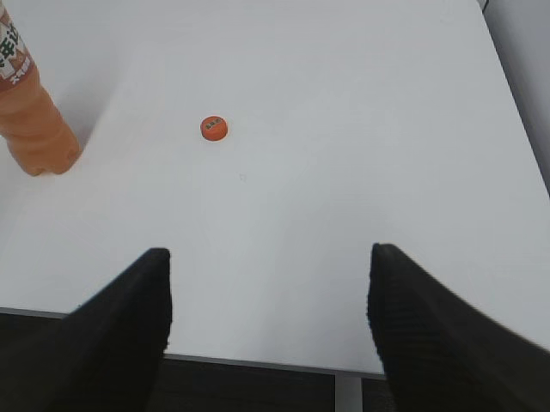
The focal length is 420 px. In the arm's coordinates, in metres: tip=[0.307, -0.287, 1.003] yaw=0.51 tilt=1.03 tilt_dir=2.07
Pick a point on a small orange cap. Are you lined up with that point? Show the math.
Small orange cap: at (212, 126)
Spot straight below the gripper: (264, 405)
Error right in the picture ≈ -0.055 m
Error up in the picture ≈ 0.274 m
Picture right, in the arm's axes = (cos(yaw), sin(yaw)) = (cos(0.51), sin(0.51)) = (0.873, 0.488)
Picture up, in the arm's axes = (-sin(yaw), cos(yaw)) = (-0.488, 0.873)
Move = error right * picture right + error up * picture up = -0.055 * (0.873, 0.488) + 0.274 * (-0.488, 0.873) = (-0.182, 0.212) m
Goal = tip + move = (0.307, -0.287) + (-0.182, 0.212) = (0.125, -0.075) m
Distance to move = sqrt((-0.182)^2 + 0.212^2) = 0.279 m
Lined up (within 0.02 m)? 0.279 >= 0.02, so no
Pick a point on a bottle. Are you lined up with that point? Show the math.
Bottle: at (43, 143)
Spot straight below the gripper: (264, 405)
Error right in the picture ≈ -0.212 m
Error up in the picture ≈ 0.227 m
Picture right, in the arm's axes = (cos(yaw), sin(yaw)) = (cos(0.51), sin(0.51)) = (0.873, 0.488)
Picture up, in the arm's axes = (-sin(yaw), cos(yaw)) = (-0.488, 0.873)
Move = error right * picture right + error up * picture up = -0.212 * (0.873, 0.488) + 0.227 * (-0.488, 0.873) = (-0.296, 0.095) m
Goal = tip + move = (0.307, -0.287) + (-0.296, 0.095) = (0.011, -0.192) m
Distance to move = sqrt((-0.296)^2 + 0.095^2) = 0.311 m
Lined up (within 0.02 m)? 0.311 >= 0.02, so no
